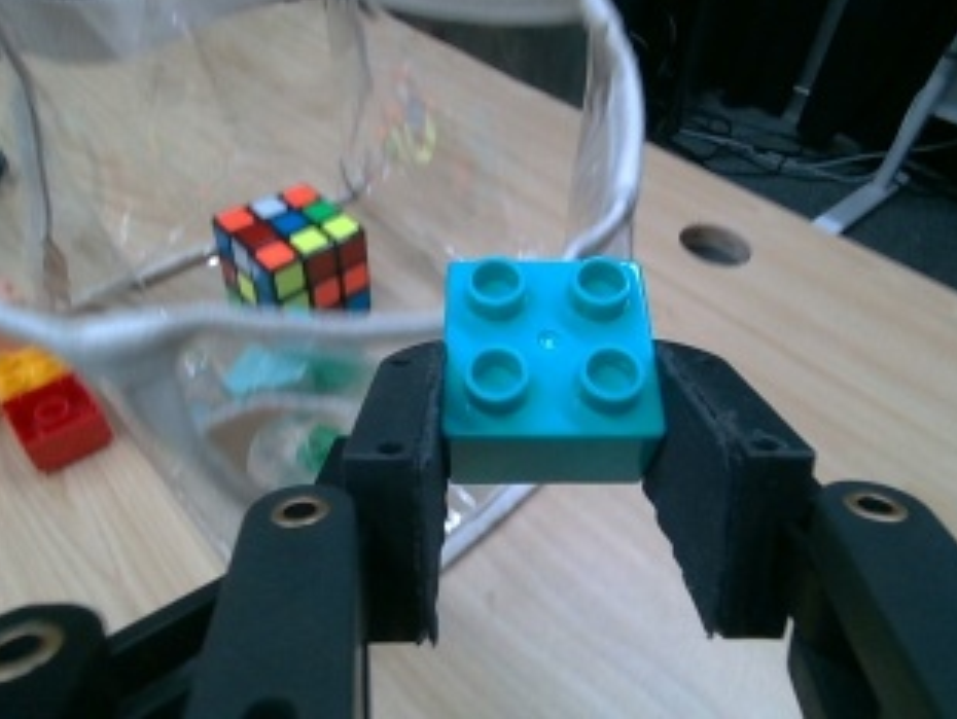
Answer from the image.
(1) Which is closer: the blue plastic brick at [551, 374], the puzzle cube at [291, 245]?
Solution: blue plastic brick
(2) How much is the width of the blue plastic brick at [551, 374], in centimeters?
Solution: 2.8
